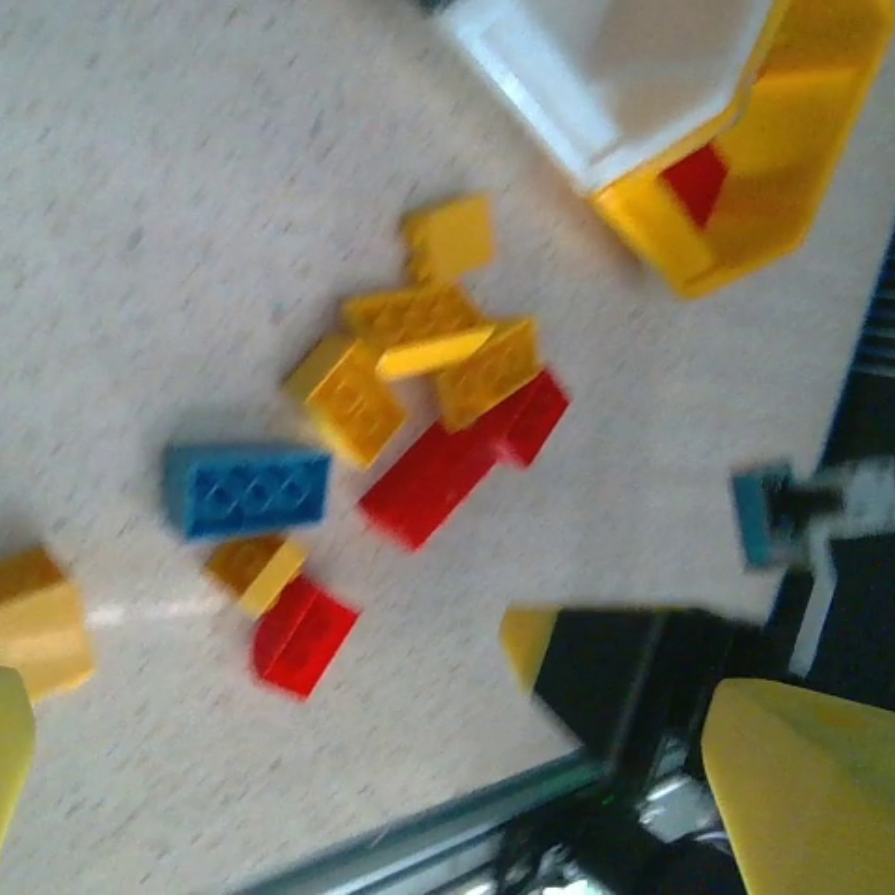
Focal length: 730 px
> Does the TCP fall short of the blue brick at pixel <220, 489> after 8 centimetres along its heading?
Yes.
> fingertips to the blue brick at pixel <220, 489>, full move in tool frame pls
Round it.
Move the gripper 6 centimetres left, 7 centimetres down and 17 centimetres forward.
